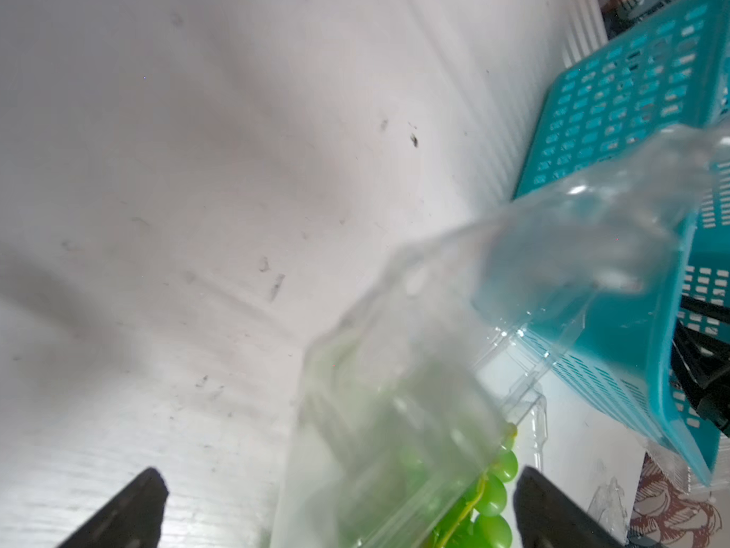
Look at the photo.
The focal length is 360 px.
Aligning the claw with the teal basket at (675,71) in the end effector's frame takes 18.8 cm to the right and 9.6 cm up.
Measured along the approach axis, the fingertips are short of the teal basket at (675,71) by 16.3 cm.
